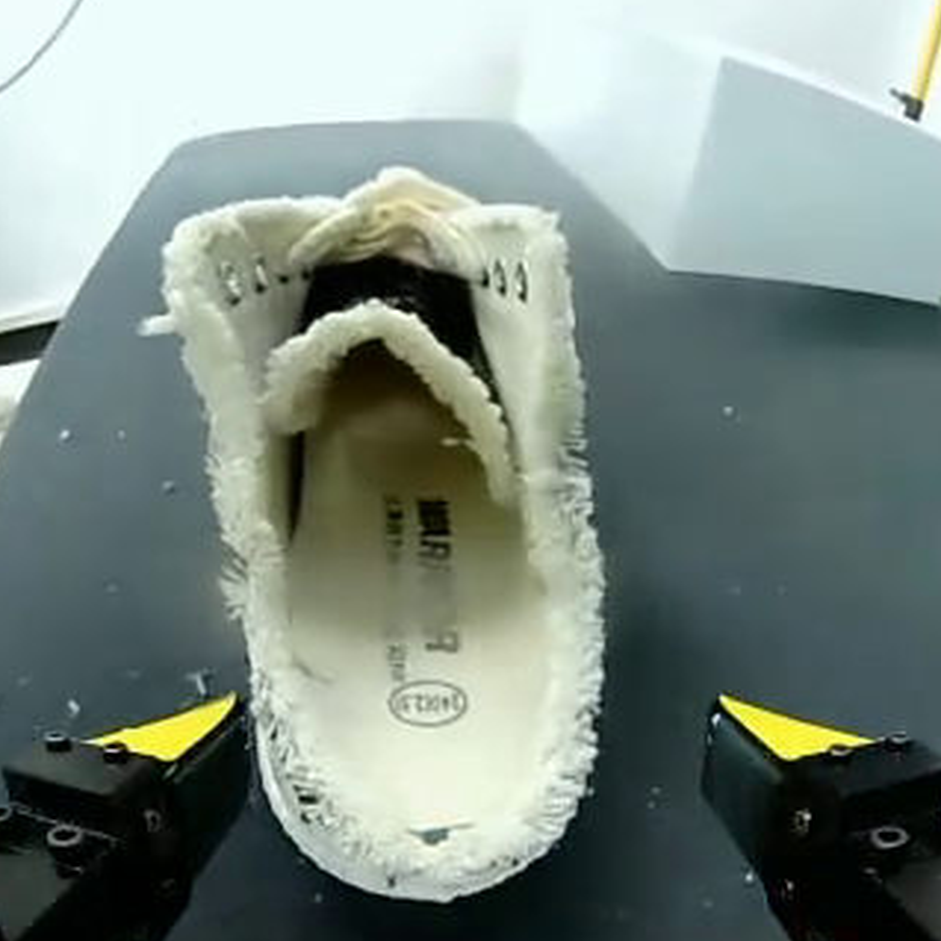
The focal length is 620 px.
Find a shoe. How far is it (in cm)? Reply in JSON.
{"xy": [399, 340], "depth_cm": 13.2}
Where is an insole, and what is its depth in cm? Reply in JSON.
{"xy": [417, 632], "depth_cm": 14.6}
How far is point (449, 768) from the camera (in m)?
0.121
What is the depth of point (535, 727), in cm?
11.6
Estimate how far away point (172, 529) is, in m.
0.188
